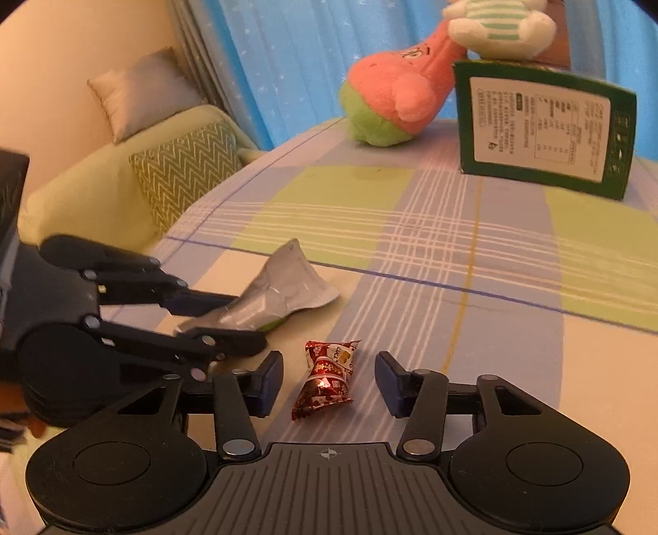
Q: In terms of depth, which comes first from the camera: pixel (373, 159) or the red candy near (327, 376)?
(a) the red candy near (327, 376)
(b) pixel (373, 159)
A: (a)
Q: Guess how far pixel (318, 288) is from the lens.
(a) 21 cm
(b) 10 cm
(c) 14 cm
A: (a)
Q: Can you measure the red candy near (327, 376) to pixel (318, 288)?
(a) 5 cm
(b) 7 cm
A: (b)
Q: For my depth test, please say which of pixel (353, 98) and pixel (330, 363) is the farther object.
(a) pixel (353, 98)
(b) pixel (330, 363)
A: (a)
Q: pixel (381, 402) vs pixel (259, 84), which is further away
(a) pixel (381, 402)
(b) pixel (259, 84)
A: (b)
Q: What's the depth of pixel (519, 344) in this frame?
(a) 15 cm
(b) 7 cm
A: (a)
